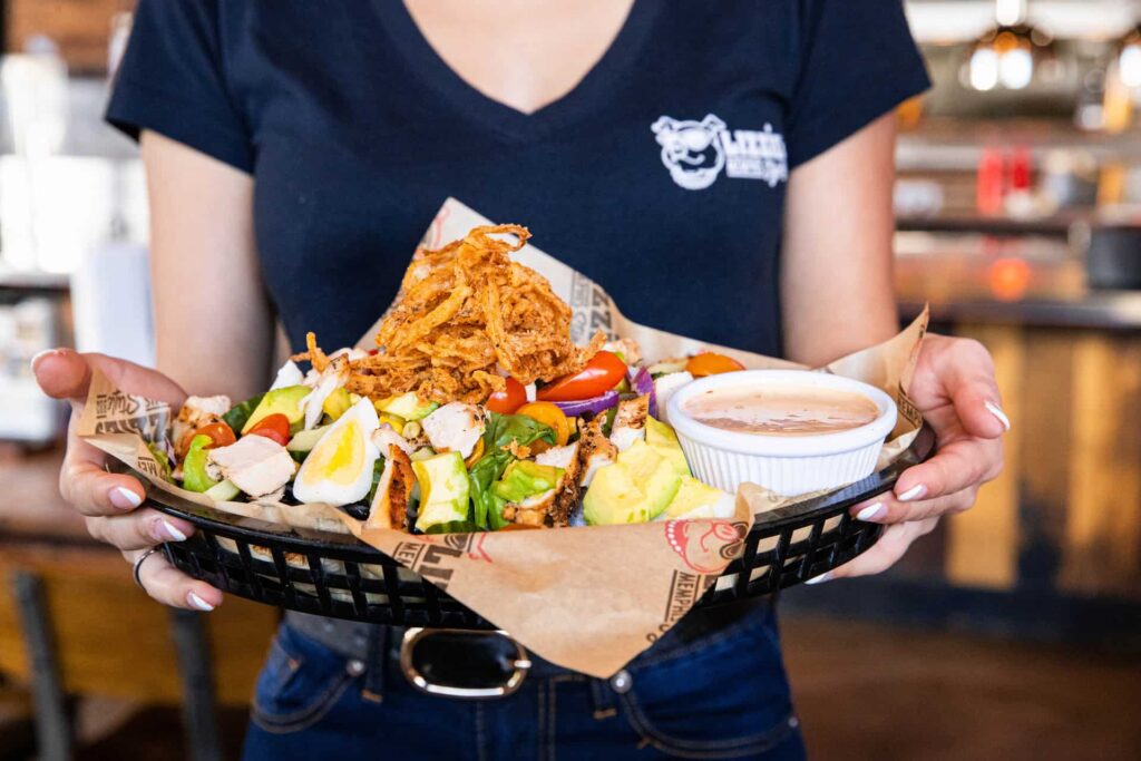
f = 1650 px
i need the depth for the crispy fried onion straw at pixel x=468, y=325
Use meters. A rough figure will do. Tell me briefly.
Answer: Depth: 0.69 m.
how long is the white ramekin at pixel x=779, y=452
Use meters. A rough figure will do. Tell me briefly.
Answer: 0.08 m.
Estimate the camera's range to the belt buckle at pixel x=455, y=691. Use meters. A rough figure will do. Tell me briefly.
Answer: Looks like 0.72 m.
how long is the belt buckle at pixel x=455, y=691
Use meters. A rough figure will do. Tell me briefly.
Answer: I'd put the belt buckle at pixel x=455, y=691 at 0.05 m.
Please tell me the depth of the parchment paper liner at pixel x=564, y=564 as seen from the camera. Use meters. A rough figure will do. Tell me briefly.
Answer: Close to 0.57 m.
